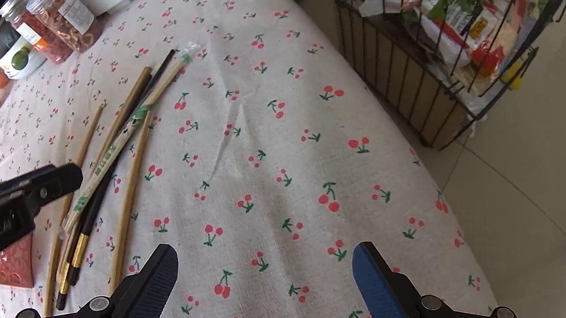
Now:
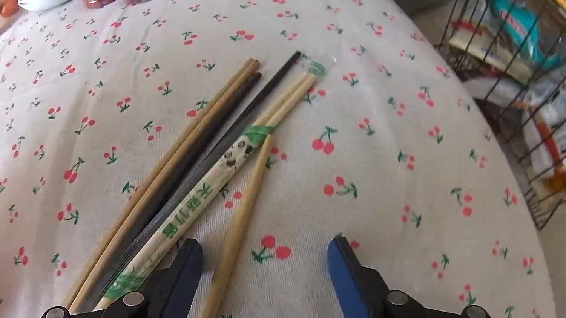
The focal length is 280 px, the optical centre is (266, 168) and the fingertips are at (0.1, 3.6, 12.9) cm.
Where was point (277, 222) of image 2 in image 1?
[155, 156]
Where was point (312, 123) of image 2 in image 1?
[176, 93]
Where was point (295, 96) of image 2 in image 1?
[165, 81]
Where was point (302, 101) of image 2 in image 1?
[172, 82]
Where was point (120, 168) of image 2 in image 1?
[88, 156]
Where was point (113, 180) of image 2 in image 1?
[85, 163]
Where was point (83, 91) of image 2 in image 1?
[64, 121]
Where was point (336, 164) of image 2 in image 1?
[187, 113]
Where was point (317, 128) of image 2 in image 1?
[178, 95]
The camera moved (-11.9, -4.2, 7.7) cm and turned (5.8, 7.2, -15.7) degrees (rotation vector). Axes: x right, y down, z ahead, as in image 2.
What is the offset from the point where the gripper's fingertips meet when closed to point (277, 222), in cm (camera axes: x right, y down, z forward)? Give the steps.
In image 1: (155, 156)
Lens distortion: small
Corrected for the turn = (155, 156) rotated by (-5.8, -7.2, 15.7) degrees = (117, 148)
Parallax in x = 117 - 277 = -160 px
Pixels from centre = 117 - 266 = -149 px
Depth = (focal length * move right - pixels from centre * move ahead) / parallax = (280 * (-11.9) - (-149) * 7.7) / (-160) = (-3332 - (-1147.3)) / (-160) = -2184.7 / (-160) = 13.7 cm
Right of the camera = (x - centre x) * depth / focal length = (277 - 266) * 13.7 / 280 = 0.5 cm
Down from the camera = (y - centre y) * depth / focal length = (222 - 168) * 13.7 / 280 = 2.6 cm
From the fingertips = (right, down, depth) - fingertips = (0.5, 2.6, 13.7) - (0.1, 3.6, 12.9) = (0.4, -1.0, 0.8) cm
Would closing now pinch that exact spot? maybe
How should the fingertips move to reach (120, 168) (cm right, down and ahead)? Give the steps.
In image 1: (88, 156)
Lens distortion: too large to triangulate
Depth: about 14.2 cm
Right of the camera: about -8.2 cm
Down from the camera: about 0.0 cm
From the fingertips = (right, down, depth) - fingertips = (-8.2, 0.0, 14.2) - (0.1, 3.6, 12.9) = (-8.3, -3.6, 1.3) cm
Would closing now pinch that exact spot? no
